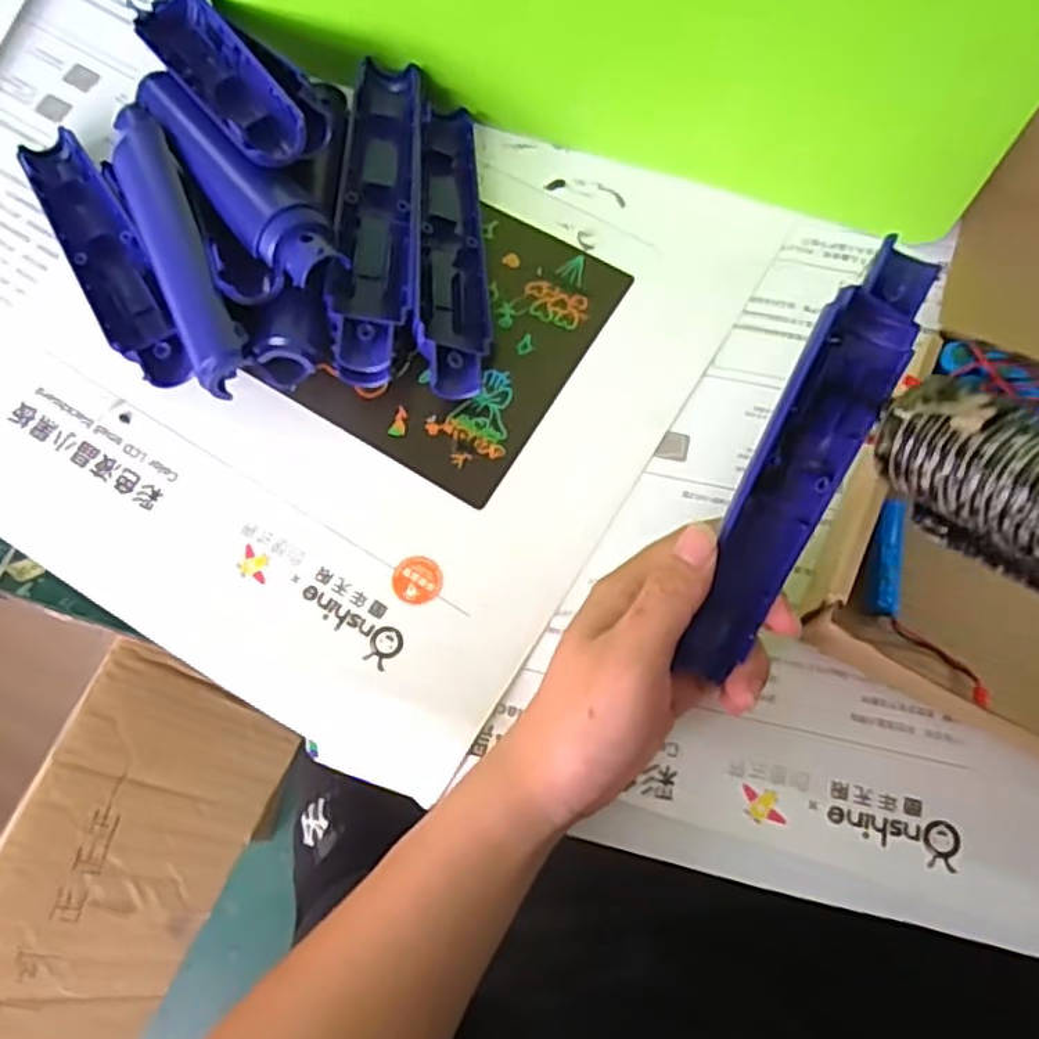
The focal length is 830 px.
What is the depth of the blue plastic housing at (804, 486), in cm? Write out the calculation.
Endpoints: (906, 253), (694, 678)
True span ≈ 17.5 cm
Span in the image = √((906 - 694)² + (678 - 253)²) = 475 px
Distance from the camera = focal length · true span / span in the image = 830 · 17.5 / 475 = 30.6 cm
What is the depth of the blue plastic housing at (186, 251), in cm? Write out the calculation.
Endpoints: (122, 109), (229, 397)
True span ≈ 14.6 cm
Span in the image = √((229 - 122)² + (397 - 109)²) = 307 px
Distance from the camera = focal length · true span / span in the image = 830 · 14.6 / 307 = 39.5 cm
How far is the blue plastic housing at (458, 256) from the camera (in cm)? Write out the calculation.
Endpoints: (453, 111), (453, 402)
True span ≈ 14.6 cm
Span in the image = 402 - 111 = 291 px
Distance from the camera = focal length · true span / span in the image = 830 · 14.6 / 291 = 41.6 cm
